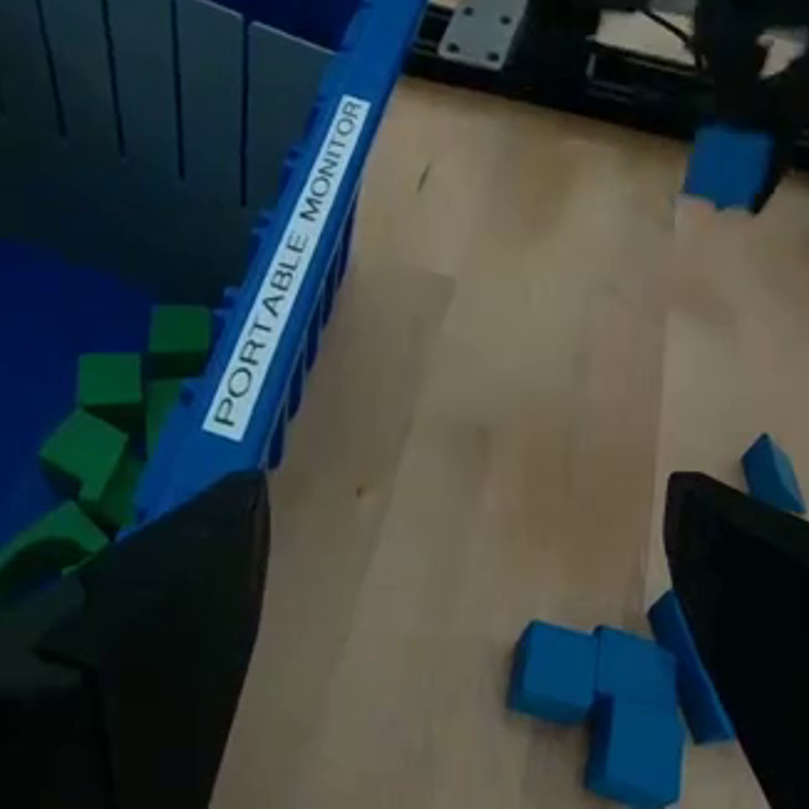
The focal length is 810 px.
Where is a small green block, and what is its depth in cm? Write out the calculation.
Position in the image: (179, 323)
Opposite edges: (179, 306), (179, 375)
Apparent size = 375 - 306 = 69 px
Actual size ≈ 3.7 cm
Distance from the camera = focal length · actual size / apparent size = 810 · 3.7 / 69 = 43.4 cm
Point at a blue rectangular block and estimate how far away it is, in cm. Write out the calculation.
Position in the image: (554, 658)
Opposite edges: (546, 720), (564, 628)
Apparent size = √((564 - 546)² + (720 - 628)²) = 94 px
Actual size ≈ 3.8 cm
Distance from the camera = focal length · actual size / apparent size = 810 · 3.8 / 94 = 32.7 cm
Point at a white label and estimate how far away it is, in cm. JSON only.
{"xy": [274, 308], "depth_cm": 20.7}
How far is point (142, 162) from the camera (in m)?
0.376
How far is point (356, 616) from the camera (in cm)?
36.2
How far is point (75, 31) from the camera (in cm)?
33.2
